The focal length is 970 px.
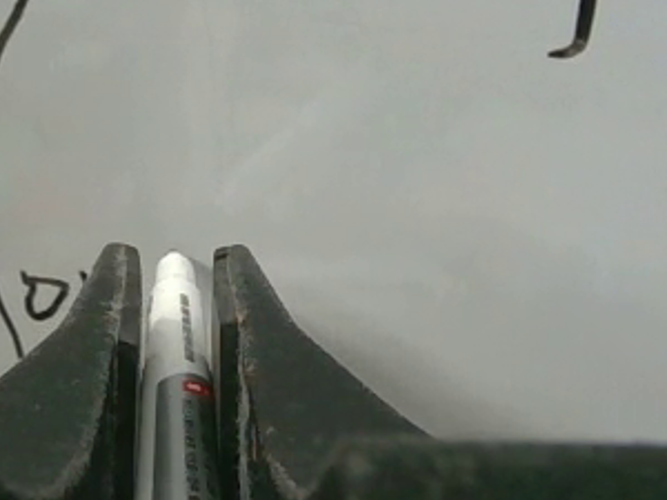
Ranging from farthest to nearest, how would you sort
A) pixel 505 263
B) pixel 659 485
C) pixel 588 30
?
pixel 505 263, pixel 588 30, pixel 659 485

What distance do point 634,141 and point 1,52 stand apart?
131 mm

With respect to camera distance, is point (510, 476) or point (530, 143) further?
point (530, 143)

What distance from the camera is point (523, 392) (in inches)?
8.37

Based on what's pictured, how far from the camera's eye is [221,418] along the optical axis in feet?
0.37

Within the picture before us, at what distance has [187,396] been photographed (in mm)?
112

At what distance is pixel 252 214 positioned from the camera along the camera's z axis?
0.21 meters

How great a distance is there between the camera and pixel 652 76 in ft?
0.57

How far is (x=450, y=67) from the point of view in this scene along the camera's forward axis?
181 millimetres

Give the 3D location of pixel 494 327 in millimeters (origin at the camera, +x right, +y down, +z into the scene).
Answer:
(32, 15, 207)

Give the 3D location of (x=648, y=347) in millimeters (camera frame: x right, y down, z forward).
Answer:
(60, 18, 200)

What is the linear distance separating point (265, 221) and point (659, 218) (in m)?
0.08

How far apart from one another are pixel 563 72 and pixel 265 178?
0.208 ft

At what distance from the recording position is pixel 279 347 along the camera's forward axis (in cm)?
11.4

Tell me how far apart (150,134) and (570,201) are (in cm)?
8.6

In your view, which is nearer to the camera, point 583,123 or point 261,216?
point 583,123

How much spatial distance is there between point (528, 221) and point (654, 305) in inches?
1.12

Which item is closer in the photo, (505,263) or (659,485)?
(659,485)

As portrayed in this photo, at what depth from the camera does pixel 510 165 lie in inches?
7.40

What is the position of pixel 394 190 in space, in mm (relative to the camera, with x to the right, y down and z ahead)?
(11, -12, 197)

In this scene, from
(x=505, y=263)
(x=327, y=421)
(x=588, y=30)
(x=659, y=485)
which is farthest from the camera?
(x=505, y=263)

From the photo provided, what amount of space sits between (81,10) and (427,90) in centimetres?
7.4

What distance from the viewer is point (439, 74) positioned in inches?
7.17
